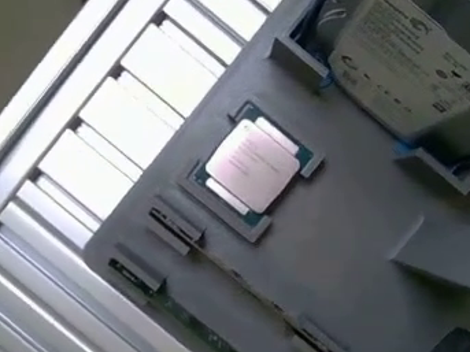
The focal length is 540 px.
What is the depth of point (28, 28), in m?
1.10
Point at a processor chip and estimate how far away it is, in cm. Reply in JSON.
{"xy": [252, 163], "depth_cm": 30.0}
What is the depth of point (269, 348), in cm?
32.1
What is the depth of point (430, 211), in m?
0.31
